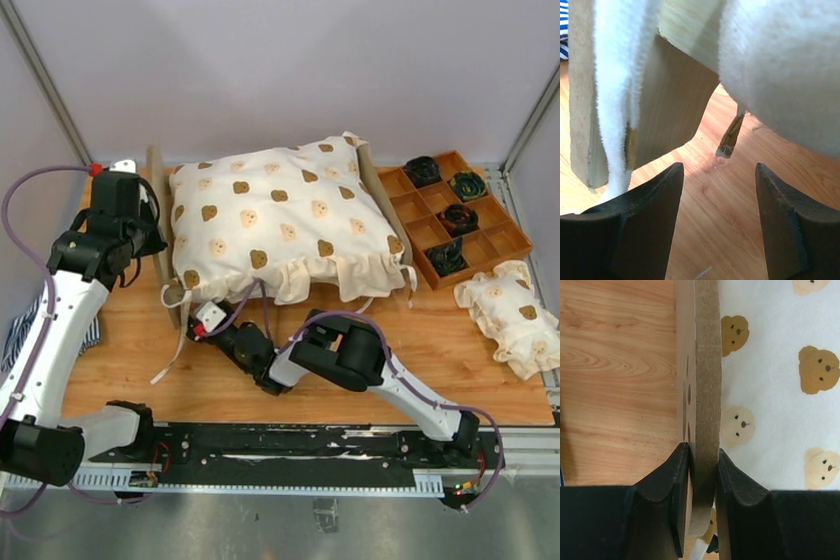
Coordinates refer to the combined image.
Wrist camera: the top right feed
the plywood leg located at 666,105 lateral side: left
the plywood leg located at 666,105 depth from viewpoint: 11.6 cm
